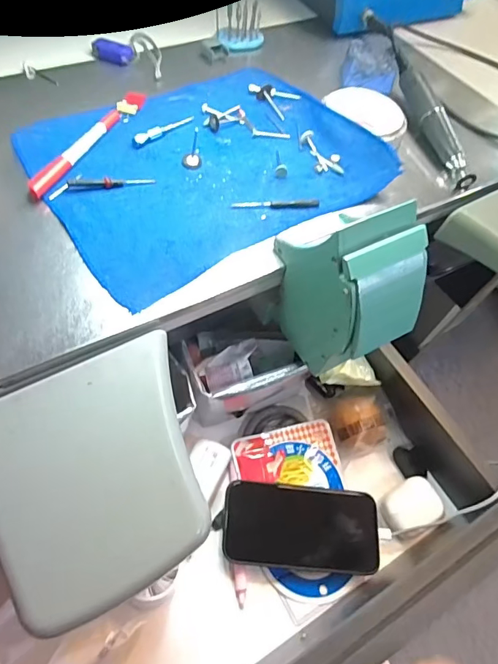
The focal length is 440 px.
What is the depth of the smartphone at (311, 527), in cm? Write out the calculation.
Edge pixels: (222, 524), (379, 539)
Real span parallel to the image plane ≈ 15.1 cm
Span in the image = √((379 − 222)² + (539 − 524)²) = 158 px
Distance = focal length × real span / span in the image = 440 × 15.1 / 158 = 42.1 cm
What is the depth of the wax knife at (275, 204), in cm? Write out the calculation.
Edge pixels: (231, 206), (319, 204)
Real span parallel to the image plane ≈ 8.1 cm
Span in the image = √((319 − 231)² + (206 − 204)²) = 88 px
Distance = focal length × real span / span in the image = 440 × 8.1 / 88 = 40.5 cm
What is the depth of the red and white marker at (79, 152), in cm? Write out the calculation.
Edge pixels: (29, 195), (142, 93)
Real span parallel to the image plane ≈ 14.7 cm
Span in the image = √((142 − 29)² + (195 − 93)²) = 152 px
Distance = focal length × real span / span in the image = 440 × 14.7 / 152 = 42.6 cm
